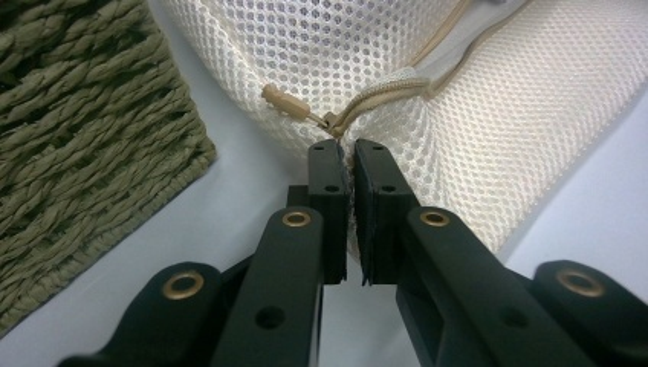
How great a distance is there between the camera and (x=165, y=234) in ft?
0.411

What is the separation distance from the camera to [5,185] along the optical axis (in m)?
0.081

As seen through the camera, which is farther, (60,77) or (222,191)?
(222,191)

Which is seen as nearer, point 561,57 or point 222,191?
point 222,191

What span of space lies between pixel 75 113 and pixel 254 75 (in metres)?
0.050

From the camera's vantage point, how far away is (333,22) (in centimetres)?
11.2

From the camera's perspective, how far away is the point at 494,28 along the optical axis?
0.175 metres

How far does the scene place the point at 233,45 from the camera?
108mm

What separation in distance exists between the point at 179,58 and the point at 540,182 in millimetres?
175

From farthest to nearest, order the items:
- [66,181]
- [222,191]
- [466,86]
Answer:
[466,86] → [222,191] → [66,181]

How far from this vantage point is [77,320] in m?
0.109

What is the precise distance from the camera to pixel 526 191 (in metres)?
0.131

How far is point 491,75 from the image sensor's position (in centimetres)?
16.3

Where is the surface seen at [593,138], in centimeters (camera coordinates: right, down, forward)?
(12.6, -2.1, 15.4)

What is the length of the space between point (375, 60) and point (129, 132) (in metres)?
0.086

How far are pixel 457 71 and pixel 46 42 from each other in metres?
0.156

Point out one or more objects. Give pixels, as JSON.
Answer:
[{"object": "zipper", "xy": [382, 87]}]

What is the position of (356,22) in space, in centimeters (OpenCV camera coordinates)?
(1.1, -5.7, 11.6)
